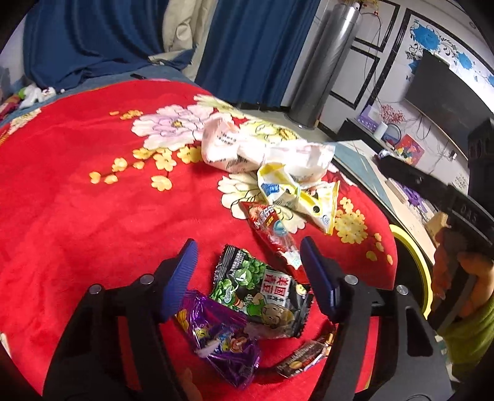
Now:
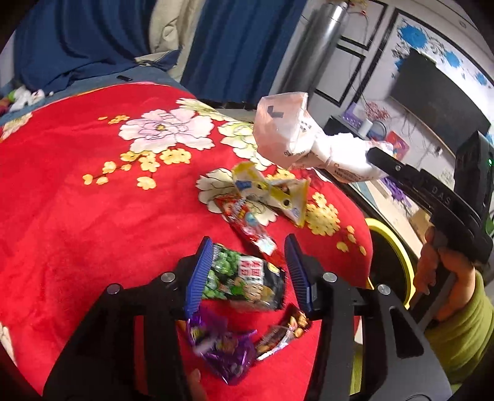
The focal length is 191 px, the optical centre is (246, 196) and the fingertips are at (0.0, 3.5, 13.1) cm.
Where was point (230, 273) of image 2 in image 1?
[250, 286]
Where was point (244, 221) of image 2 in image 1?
[271, 229]
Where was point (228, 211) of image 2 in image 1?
[254, 216]
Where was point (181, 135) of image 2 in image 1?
[199, 132]
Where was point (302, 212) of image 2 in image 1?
[332, 219]
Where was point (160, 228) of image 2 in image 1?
[177, 234]
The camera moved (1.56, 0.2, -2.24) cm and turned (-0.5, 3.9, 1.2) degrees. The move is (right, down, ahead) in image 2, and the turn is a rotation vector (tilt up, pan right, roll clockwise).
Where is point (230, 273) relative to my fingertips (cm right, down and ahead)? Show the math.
Match in image 1: (250, 286)
Lens distortion: too large to triangulate
Estimated depth ≈ 14.3 cm
Right of the camera ≈ -1.3 cm
Down from the camera ≈ 6.1 cm
From the fingertips = (right, down, depth) - fingertips = (-1.3, 6.1, 14.3) - (0.0, 3.5, 13.1) = (-1.3, 2.6, 1.2) cm
Is that point where the fingertips would close? no
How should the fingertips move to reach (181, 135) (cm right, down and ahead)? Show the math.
Match in image 1: (199, 132)
Lens distortion: small
Corrected for the turn = (199, 132) rotated by (0.5, -3.9, -1.2) degrees = (183, 130)
Parallax in y = 130 - 135 = -5 px, too small to triangulate
Estimated depth ≈ 29.3 cm
Right of the camera ≈ -11.0 cm
Down from the camera ≈ -10.2 cm
From the fingertips = (right, down, depth) - fingertips = (-11.0, -10.2, 29.3) - (0.0, 3.5, 13.1) = (-11.0, -13.7, 16.2) cm
Is that point where the fingertips would close? no
